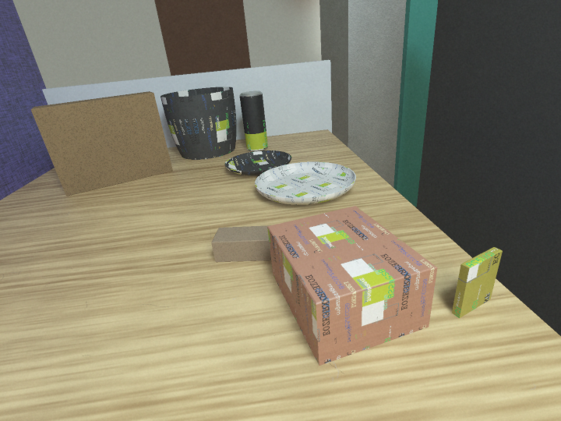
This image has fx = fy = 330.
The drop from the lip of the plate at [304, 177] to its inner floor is 0.6 inches.
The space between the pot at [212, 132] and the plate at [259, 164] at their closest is 3.1 inches.
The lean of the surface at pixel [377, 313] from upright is 0°.
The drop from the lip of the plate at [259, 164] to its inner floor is 0.6 inches.
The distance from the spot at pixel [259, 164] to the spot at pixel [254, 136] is 4.5 inches.
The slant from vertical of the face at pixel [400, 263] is 90°.
